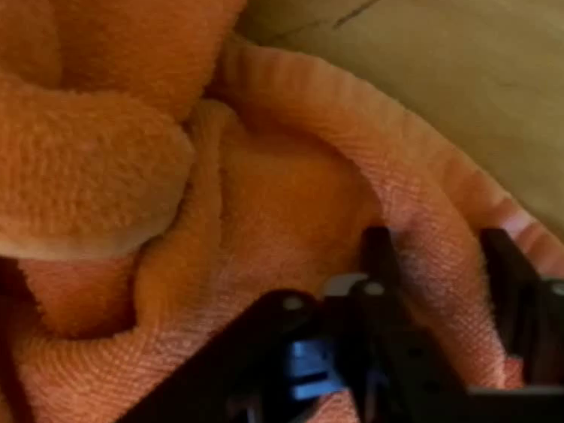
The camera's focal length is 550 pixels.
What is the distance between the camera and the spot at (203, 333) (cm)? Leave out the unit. 14.3
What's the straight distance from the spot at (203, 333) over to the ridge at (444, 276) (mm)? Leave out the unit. 64
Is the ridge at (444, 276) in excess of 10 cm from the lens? yes
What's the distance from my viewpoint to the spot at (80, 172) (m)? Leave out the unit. 0.112
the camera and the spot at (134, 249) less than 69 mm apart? no
